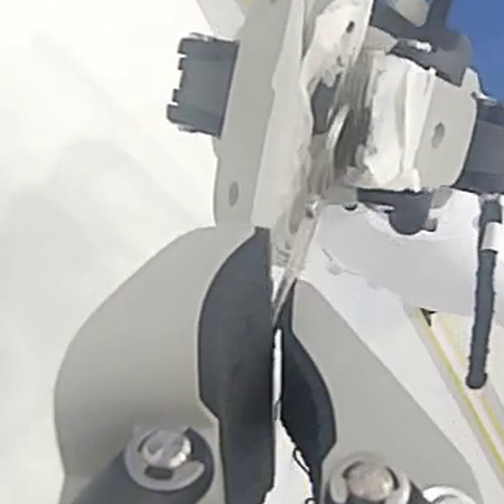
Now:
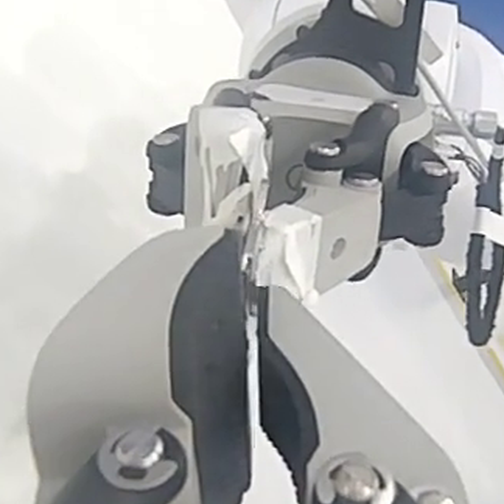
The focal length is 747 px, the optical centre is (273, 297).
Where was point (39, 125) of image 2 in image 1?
[8, 147]
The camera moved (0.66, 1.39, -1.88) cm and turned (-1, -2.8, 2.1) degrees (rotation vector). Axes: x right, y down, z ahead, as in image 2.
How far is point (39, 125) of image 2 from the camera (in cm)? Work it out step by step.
In image 1: (8, 147)
Lens distortion: small
With the camera's turn undone = (8, 147) rotated by (1, 2.8, -2.1) degrees = (42, 145)
Shift in y = 145 − 125 = 20 px
Pixels from centre = 145 − 297 = -152 px
Depth = (focal length × move down − pixels from centre × move ahead) / shift = (747 × 1.39 − (-152) × (-1.88)) / 20 = (1038.33 − 285.76) / 20 = 752.57 / 20 = 37.6 cm
